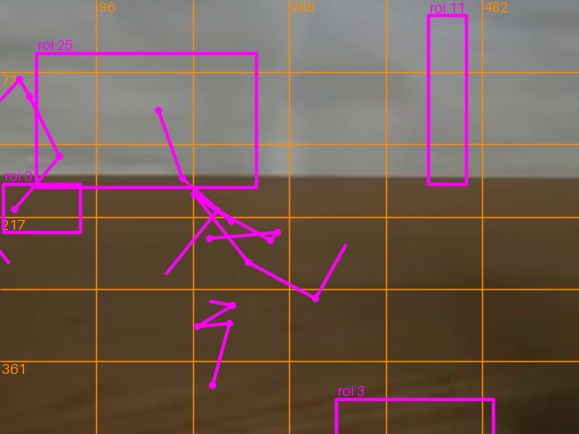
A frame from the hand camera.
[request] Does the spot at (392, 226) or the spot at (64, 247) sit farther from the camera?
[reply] spot at (392, 226)
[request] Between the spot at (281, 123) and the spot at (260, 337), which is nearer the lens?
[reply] spot at (260, 337)
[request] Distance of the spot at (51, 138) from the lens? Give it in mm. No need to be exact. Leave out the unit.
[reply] 622
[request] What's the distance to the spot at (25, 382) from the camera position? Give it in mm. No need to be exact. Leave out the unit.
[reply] 400
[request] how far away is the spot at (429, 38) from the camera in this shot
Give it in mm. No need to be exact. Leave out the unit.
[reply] 691
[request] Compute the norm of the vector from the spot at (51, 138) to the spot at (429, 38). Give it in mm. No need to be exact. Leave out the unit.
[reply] 293
